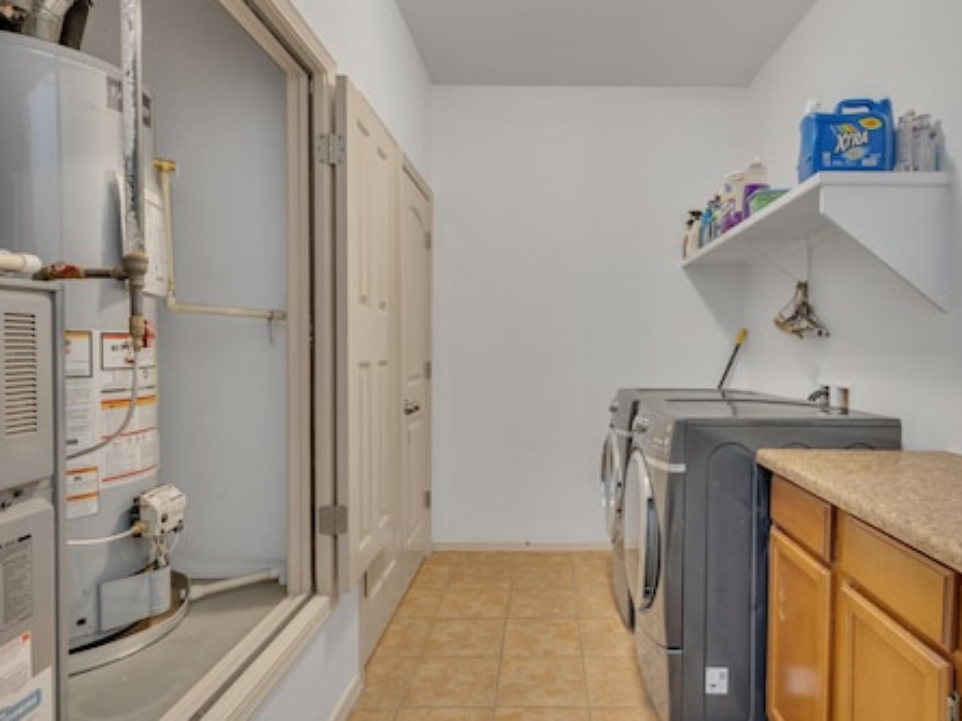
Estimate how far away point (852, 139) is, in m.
1.674
